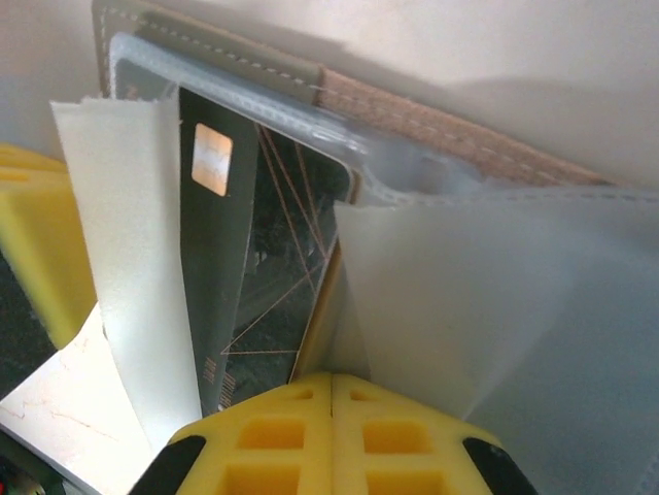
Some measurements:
**Question:** Pick the nearer of the point at (x=173, y=211) and the card holder located at (x=412, y=113).
**Answer:** the card holder located at (x=412, y=113)

**Question:** Which is nearest the camera out of the point at (x=27, y=210) and the point at (x=634, y=90)?
**Answer:** the point at (x=634, y=90)

**Question:** Where along the depth axis is the dark credit card located at (x=252, y=268), counting from the camera?
**Answer:** 9.1 centimetres

